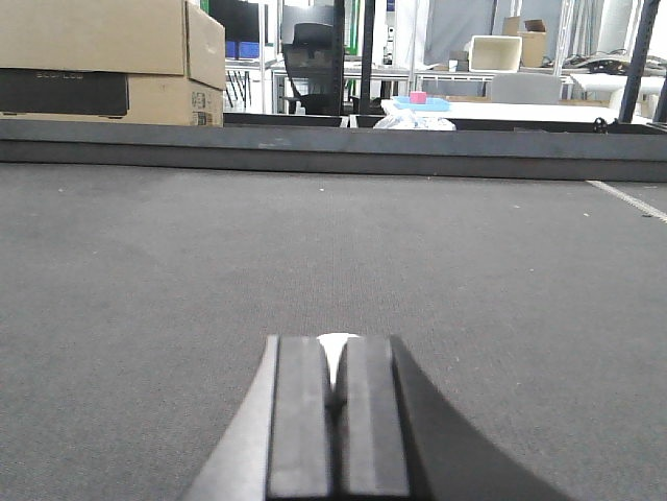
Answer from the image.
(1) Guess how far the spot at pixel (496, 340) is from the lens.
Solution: 42.7 centimeters
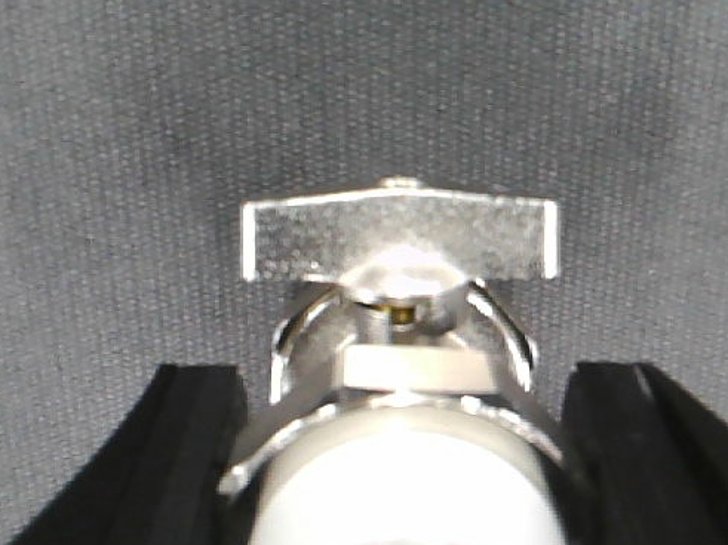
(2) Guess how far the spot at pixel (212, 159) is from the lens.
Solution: 15.4 centimeters
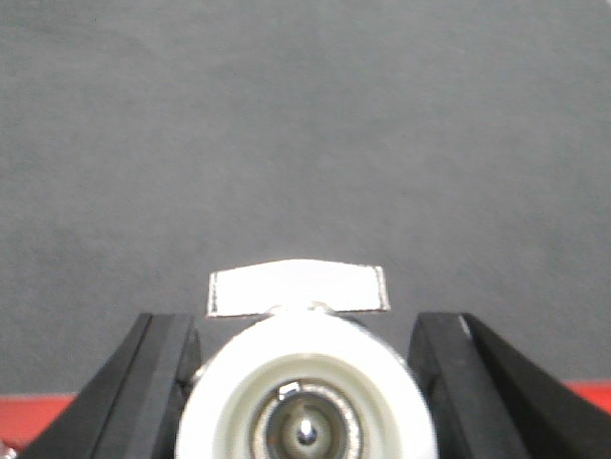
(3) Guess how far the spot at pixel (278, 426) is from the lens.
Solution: 9.3 centimeters
